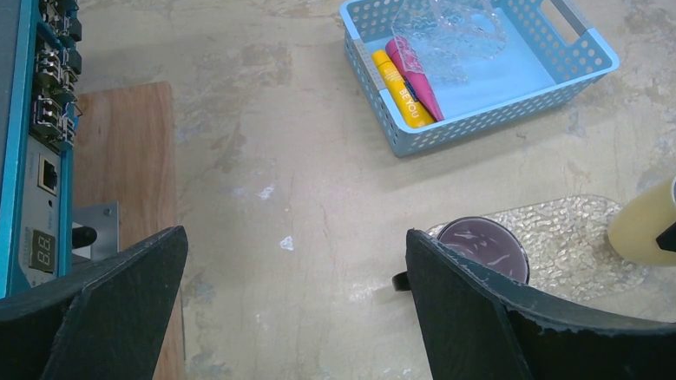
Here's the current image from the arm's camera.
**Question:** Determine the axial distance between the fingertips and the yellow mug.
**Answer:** ~0.125 m

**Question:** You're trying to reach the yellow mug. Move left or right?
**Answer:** right

